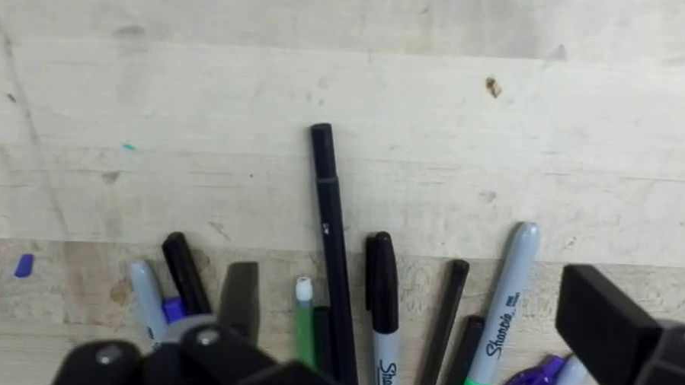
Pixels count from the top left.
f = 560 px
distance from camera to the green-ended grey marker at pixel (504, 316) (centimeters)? 26.7 cm
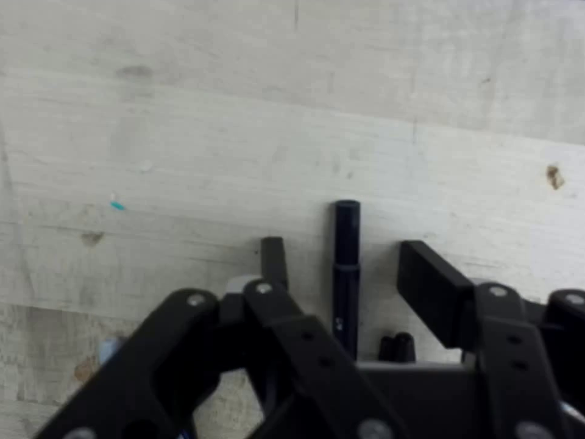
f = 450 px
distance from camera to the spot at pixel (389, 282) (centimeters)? 17.5 cm
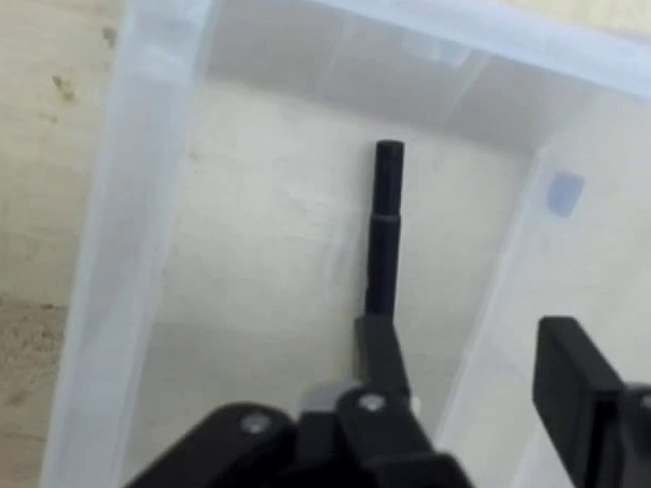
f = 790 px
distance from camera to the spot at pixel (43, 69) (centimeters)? 23.7 cm
